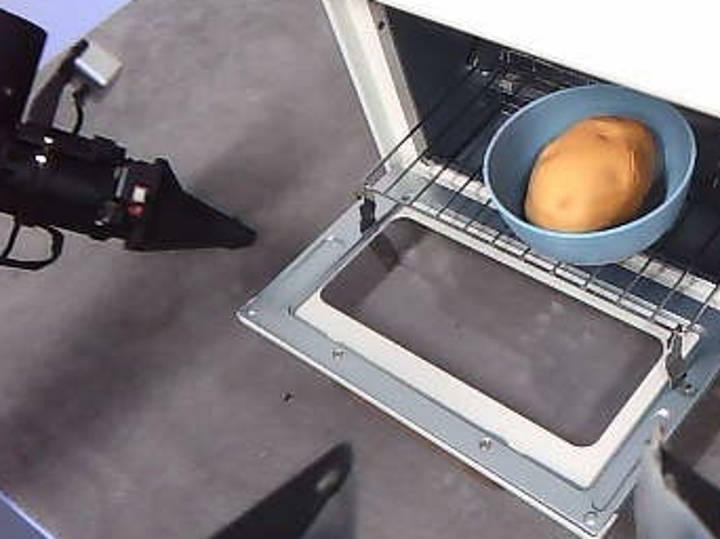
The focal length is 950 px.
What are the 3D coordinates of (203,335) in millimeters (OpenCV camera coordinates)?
(-110, 47, 698)

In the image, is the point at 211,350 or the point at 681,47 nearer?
the point at 681,47

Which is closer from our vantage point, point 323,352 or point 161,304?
point 323,352

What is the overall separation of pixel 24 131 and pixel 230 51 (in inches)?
14.19

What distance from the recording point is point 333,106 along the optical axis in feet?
2.71

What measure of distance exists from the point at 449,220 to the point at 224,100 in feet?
0.94

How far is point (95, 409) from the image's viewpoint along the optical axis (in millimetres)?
679

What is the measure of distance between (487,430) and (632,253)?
138 millimetres

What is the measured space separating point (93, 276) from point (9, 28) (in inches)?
9.51

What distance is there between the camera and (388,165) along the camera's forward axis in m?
0.70

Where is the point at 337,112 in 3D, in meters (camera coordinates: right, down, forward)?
(-0.018, -0.133, 0.819)

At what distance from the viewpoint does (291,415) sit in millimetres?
634

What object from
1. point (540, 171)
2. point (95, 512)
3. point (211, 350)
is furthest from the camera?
point (211, 350)

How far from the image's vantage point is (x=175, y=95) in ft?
2.92

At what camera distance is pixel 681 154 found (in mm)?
510

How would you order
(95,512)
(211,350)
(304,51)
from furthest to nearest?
(304,51), (211,350), (95,512)

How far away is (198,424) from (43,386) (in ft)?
0.42

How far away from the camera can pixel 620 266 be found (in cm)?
58.1

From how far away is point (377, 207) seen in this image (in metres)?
0.73

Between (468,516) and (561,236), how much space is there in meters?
0.18

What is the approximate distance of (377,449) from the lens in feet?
1.97

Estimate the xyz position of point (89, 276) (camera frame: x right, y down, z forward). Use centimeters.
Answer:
(-20.4, 0.6, 76.6)

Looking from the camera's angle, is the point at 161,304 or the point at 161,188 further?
the point at 161,304
